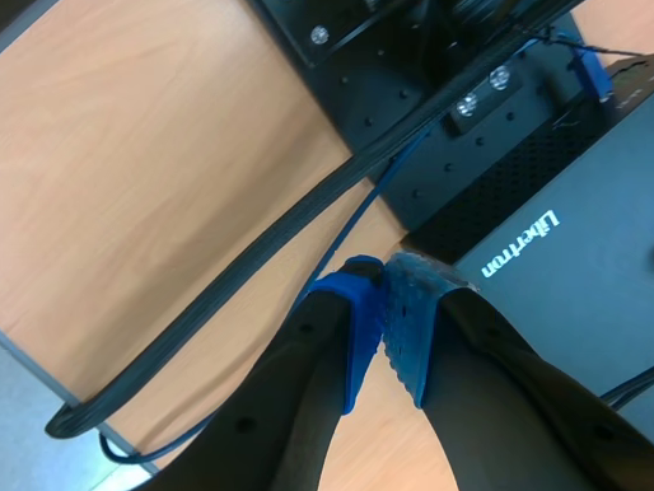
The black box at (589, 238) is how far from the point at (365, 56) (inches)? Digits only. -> 7.2
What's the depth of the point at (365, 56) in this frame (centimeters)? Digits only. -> 32.1
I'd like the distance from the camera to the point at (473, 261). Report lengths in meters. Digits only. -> 0.289
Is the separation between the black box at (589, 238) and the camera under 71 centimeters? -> yes
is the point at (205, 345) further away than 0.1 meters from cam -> yes
